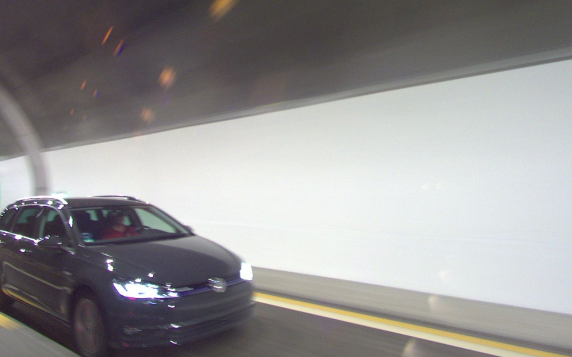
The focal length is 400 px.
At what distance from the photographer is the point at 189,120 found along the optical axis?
9.06 meters

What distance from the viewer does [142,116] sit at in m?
10.0

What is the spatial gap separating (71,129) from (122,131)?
109 inches

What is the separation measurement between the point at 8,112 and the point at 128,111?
7.00 metres

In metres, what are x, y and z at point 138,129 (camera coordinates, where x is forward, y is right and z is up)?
(10.28, -3.91, 1.27)

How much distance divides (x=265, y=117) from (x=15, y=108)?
10.9 metres

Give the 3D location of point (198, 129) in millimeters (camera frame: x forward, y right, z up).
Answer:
(9037, -2020, 1082)

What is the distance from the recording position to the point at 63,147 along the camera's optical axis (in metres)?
12.9

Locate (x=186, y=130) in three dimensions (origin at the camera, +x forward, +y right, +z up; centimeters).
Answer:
(923, -233, 110)

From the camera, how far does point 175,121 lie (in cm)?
939

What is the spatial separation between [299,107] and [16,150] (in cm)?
1360

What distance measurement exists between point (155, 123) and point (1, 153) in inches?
430

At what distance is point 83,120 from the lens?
11.5 metres

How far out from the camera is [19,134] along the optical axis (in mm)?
14272

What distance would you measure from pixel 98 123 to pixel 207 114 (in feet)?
15.0

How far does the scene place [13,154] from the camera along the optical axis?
15441mm

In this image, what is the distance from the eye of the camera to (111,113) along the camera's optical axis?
10613 millimetres

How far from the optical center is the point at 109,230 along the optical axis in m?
5.91
